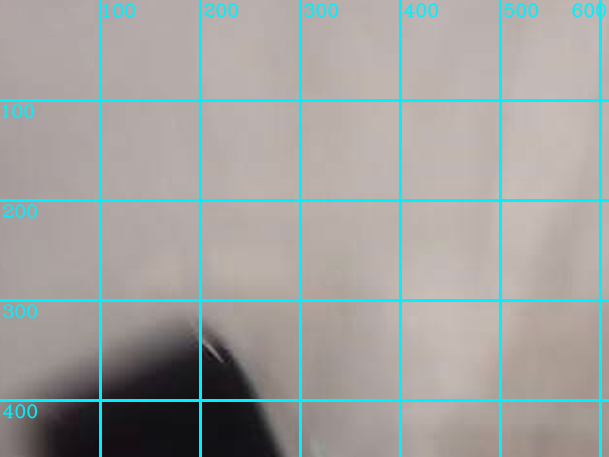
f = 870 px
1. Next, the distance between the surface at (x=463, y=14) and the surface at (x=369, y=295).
Somewhere around 8.2 cm.
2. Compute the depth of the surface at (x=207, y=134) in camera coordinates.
About 23.0 cm.
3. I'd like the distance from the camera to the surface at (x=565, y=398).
That's 27.8 cm.
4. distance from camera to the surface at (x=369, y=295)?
Somewhere near 25.1 cm.
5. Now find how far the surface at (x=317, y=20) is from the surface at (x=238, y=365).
Just about 9.4 cm.
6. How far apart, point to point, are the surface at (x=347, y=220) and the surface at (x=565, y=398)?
roughly 10.0 cm
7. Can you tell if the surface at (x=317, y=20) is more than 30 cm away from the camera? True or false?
false
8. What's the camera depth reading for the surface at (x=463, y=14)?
The surface at (x=463, y=14) sits about 24.3 cm away.
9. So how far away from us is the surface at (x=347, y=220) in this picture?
About 24.5 cm.
